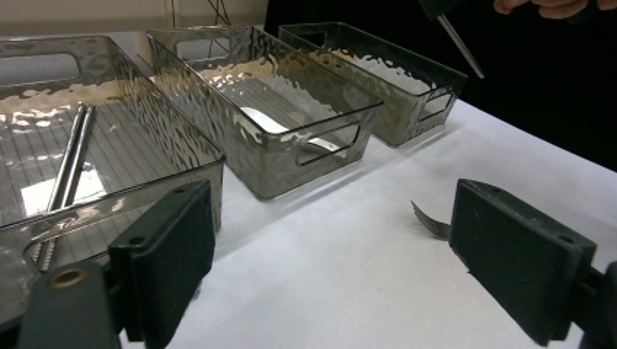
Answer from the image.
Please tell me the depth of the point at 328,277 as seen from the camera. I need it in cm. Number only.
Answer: 24.7
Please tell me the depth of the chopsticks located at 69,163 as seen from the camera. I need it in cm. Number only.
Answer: 28.5
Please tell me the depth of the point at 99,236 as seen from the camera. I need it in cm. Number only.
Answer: 23.5
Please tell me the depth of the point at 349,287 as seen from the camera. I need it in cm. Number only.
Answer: 24.3
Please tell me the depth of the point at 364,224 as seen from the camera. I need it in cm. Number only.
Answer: 29.9
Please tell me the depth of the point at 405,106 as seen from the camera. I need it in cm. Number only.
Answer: 37.8
